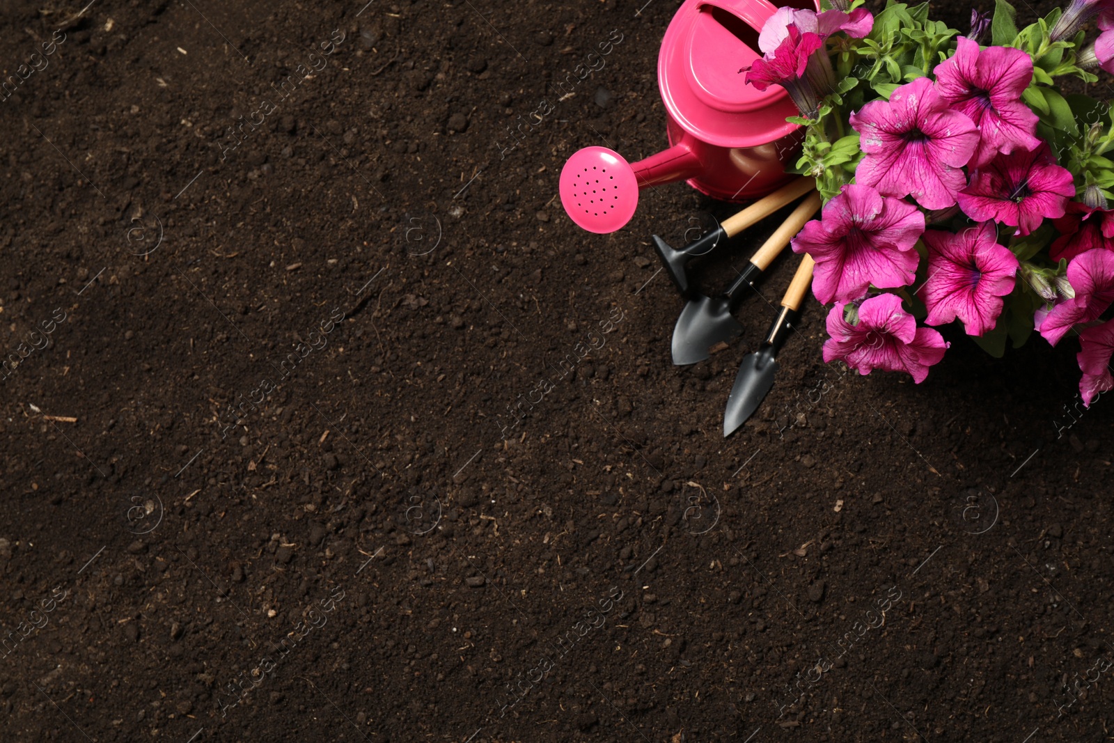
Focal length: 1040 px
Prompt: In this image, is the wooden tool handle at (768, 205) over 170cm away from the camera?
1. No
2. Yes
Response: 1.

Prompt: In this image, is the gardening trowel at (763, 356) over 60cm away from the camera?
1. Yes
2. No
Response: 1.

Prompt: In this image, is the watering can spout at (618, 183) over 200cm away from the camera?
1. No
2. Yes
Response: 1.

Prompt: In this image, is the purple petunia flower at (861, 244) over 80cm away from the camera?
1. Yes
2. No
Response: 2.

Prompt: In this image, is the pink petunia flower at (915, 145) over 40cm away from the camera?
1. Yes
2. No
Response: 1.

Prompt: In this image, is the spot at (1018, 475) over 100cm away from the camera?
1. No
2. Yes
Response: 1.

